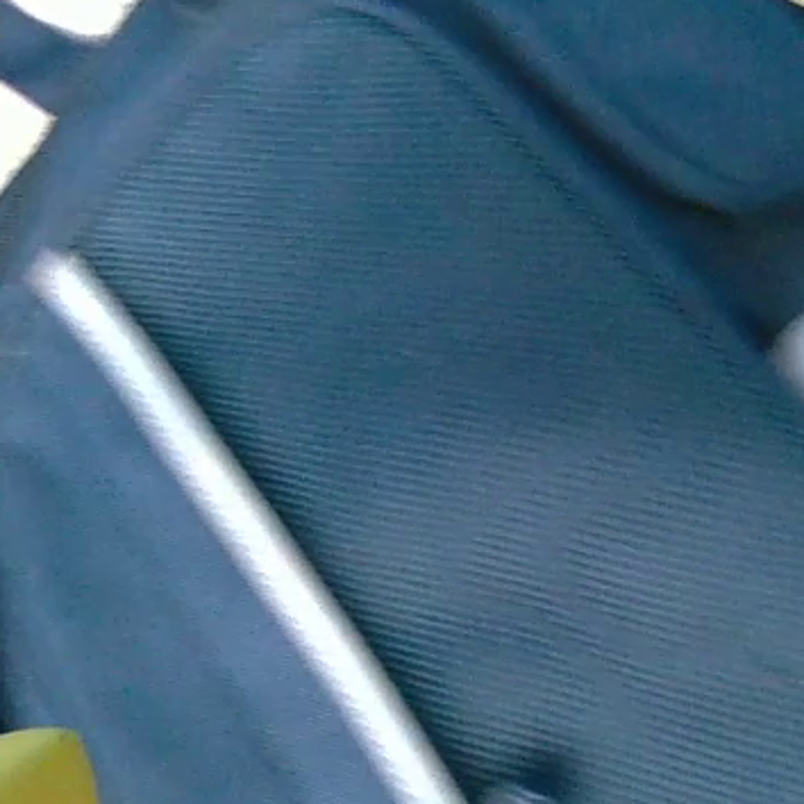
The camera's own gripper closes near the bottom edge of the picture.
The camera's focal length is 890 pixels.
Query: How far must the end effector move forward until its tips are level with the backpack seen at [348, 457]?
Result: Approximately 0.096 metres
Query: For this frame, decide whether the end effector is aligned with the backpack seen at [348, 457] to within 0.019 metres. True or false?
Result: False
